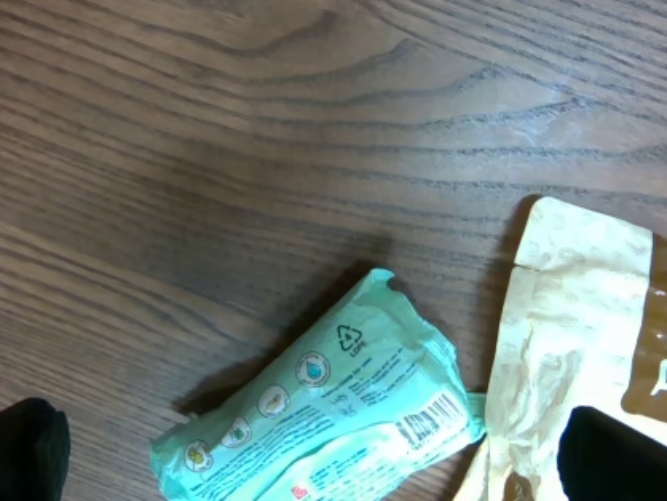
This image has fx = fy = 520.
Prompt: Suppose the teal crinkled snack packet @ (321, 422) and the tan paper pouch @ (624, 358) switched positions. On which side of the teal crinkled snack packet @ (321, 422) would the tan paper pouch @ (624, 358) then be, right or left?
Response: left

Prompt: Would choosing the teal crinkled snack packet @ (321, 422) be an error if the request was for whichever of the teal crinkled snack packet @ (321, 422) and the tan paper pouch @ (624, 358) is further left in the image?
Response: no

